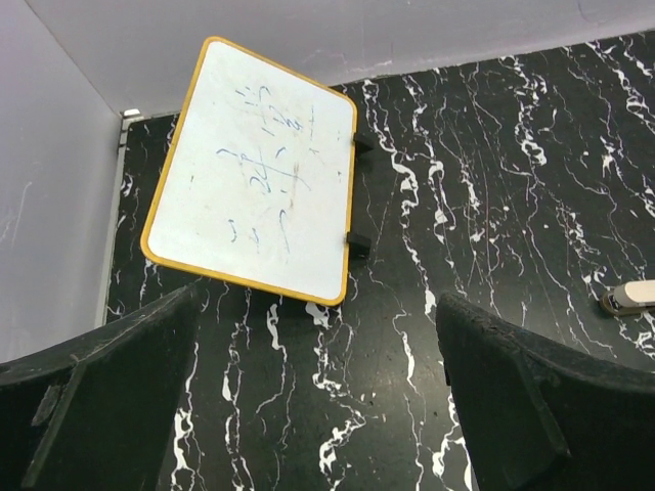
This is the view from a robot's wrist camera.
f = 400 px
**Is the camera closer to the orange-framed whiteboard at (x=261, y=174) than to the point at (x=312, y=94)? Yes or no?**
yes

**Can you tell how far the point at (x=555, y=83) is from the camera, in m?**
0.564

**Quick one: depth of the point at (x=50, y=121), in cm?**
48.7

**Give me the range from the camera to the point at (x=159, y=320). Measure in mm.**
113

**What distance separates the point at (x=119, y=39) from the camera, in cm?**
53.0

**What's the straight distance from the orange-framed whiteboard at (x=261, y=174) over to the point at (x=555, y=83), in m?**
0.444

